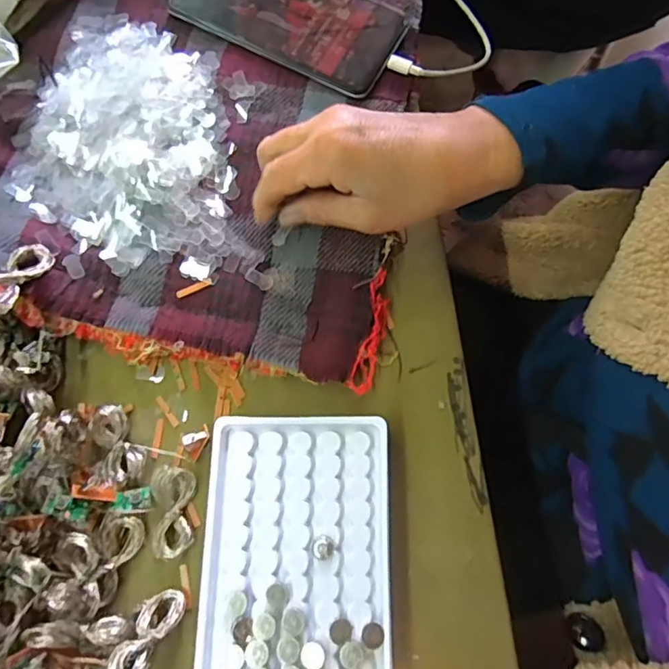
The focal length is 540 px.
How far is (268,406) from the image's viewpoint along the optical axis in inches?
12.95

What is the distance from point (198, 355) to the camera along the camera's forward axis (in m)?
0.330

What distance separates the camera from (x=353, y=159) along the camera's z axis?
26.1 centimetres

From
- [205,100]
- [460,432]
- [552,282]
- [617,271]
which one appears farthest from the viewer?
[552,282]

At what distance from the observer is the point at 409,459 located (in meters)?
0.318

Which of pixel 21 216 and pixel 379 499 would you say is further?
pixel 21 216

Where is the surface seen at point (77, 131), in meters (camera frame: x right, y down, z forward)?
(-0.165, -0.133, 0.342)

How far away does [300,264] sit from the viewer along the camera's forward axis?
13.06 inches

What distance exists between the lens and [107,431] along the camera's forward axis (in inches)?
12.95

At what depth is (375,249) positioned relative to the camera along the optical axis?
0.331 metres

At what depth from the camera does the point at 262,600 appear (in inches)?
11.37

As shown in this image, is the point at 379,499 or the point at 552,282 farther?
the point at 552,282

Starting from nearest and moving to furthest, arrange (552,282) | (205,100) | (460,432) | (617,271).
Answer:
1. (617,271)
2. (460,432)
3. (205,100)
4. (552,282)

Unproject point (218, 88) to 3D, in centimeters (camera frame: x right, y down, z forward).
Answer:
(-7.8, -16.9, 35.4)

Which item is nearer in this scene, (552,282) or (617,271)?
(617,271)

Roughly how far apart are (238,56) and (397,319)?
21.3cm

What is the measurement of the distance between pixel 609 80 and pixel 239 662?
14.70 inches

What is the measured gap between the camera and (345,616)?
11.20 inches

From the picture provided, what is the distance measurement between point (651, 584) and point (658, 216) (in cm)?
18.2

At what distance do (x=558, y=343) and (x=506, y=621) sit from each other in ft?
0.651

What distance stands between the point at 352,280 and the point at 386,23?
0.611 ft

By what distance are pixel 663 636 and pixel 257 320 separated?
260mm

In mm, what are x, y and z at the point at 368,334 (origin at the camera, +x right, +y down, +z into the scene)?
(21, -2, 321)
